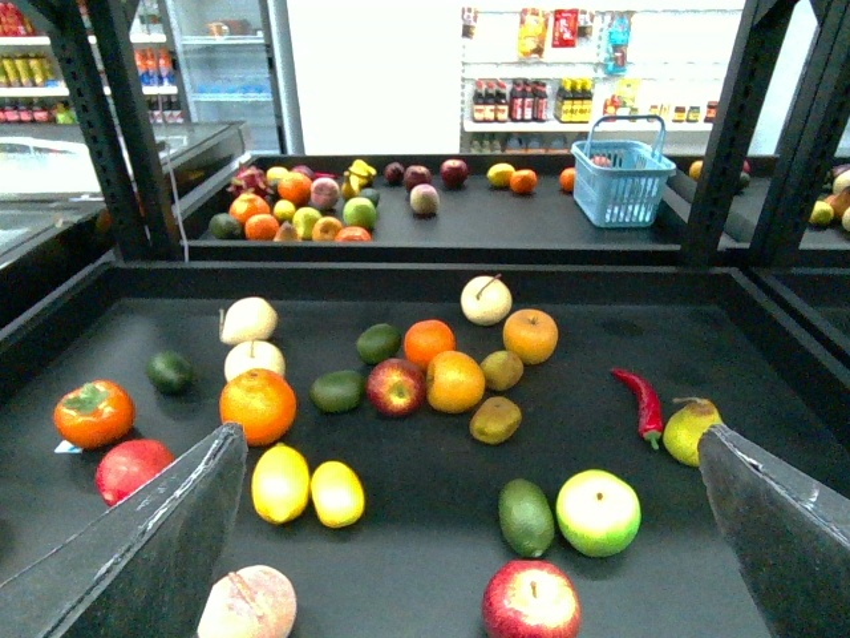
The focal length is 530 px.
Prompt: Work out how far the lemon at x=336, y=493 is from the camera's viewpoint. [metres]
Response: Around 0.584 m.

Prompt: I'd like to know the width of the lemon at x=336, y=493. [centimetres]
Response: Around 5.9 cm.

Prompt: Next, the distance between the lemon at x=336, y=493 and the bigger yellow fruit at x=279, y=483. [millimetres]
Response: Around 64 mm.

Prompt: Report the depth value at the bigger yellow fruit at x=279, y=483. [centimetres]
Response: Around 58.1 cm.

